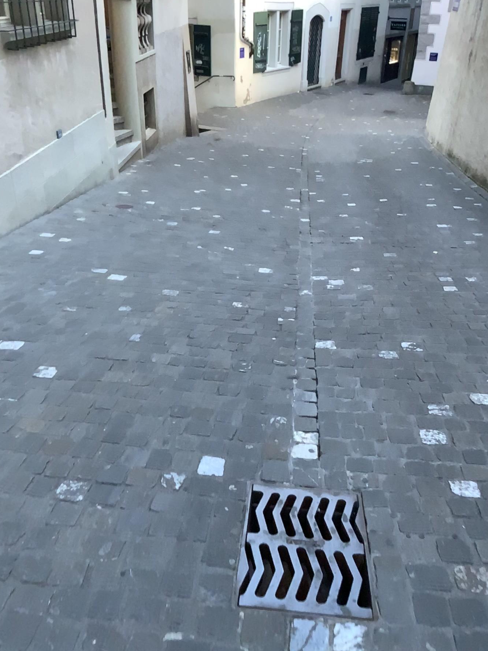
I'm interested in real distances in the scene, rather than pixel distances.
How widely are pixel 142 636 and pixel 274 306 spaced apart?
2367 mm

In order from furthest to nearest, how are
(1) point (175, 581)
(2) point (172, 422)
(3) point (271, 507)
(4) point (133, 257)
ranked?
(4) point (133, 257), (2) point (172, 422), (3) point (271, 507), (1) point (175, 581)

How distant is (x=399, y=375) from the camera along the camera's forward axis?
2.78 m

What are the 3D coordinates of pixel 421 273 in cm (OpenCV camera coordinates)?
(128, -37, 422)

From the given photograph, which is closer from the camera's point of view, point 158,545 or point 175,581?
point 175,581

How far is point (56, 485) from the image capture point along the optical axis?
76.8 inches

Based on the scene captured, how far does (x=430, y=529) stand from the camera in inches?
72.1

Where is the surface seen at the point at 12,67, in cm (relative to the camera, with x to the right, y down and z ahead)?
(-182, -203, 464)

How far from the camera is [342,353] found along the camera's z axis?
9.90 feet

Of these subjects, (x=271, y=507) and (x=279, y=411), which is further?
(x=279, y=411)

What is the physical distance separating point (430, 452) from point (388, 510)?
1.23ft

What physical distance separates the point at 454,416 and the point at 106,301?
2.08 metres

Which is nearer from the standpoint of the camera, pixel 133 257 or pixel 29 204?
pixel 133 257

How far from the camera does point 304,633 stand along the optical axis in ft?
4.89

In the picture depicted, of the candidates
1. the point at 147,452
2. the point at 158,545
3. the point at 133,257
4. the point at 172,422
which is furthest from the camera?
the point at 133,257

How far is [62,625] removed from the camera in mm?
1474

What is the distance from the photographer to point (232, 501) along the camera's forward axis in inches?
76.7

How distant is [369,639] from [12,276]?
10.4ft

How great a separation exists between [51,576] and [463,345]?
2.31 m

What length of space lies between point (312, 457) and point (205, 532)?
1.80 feet

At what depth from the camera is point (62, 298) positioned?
3509mm

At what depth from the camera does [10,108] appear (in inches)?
182

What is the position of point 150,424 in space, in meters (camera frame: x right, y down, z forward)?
(-0.37, 0.39, 2.32)
